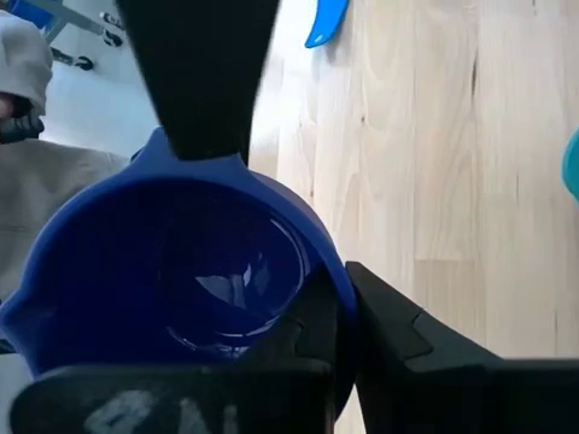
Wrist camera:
Question: Can you tell how far the spot at pixel x=256, y=351 is from the camera? Tell me briefly.
Answer: Around 0.060m.

Question: how far away is the spot at pixel x=474, y=181 from the camera in this shot
Answer in a sentence.
Answer: I'd estimate 0.243m.

Question: The spot at pixel x=111, y=23 — depth? Answer in a sentence.
Answer: The spot at pixel x=111, y=23 sits about 2.644m away.

Question: Which one is closer to the lens, the spot at pixel x=273, y=309 or the spot at pixel x=398, y=30, in this image? Answer in a sentence.
Answer: That's the spot at pixel x=273, y=309.

Question: need distance the spot at pixel x=256, y=351 to the spot at pixel x=111, y=23
Tell me briefly.
Answer: roughly 3.133m

